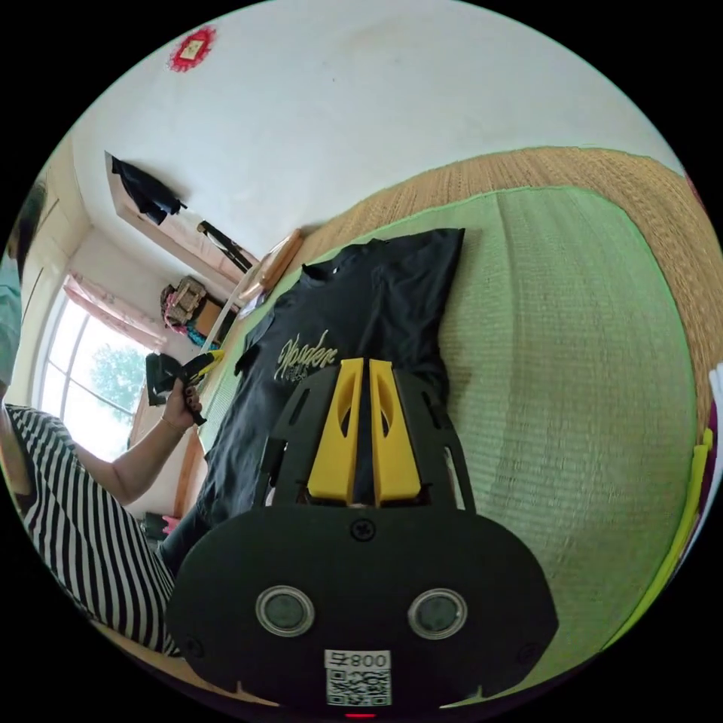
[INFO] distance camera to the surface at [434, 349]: 11.6 inches
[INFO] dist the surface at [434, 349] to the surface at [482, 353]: 2.7 inches
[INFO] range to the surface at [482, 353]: 10.5 inches
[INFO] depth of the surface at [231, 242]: 56.5 inches
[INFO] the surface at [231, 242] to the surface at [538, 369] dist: 84.5 inches
